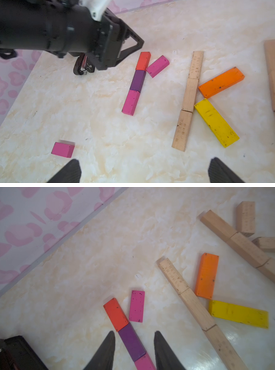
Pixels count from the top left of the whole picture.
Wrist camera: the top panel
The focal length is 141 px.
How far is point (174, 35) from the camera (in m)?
0.43
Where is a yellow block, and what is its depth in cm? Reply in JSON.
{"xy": [216, 123], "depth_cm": 27.3}
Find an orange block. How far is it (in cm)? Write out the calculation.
Position in the image: (221, 82)
Endpoints: (201, 93), (241, 72)
Apparent size = √((241 − 201)² + (93 − 72)²) = 45 px
Actual size ≈ 9.2 cm
Distance = focal length × actual size ÷ apparent size = 141 × 9.2 ÷ 45 = 28.8 cm
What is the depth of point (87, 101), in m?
0.44
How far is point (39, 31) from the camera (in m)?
0.14
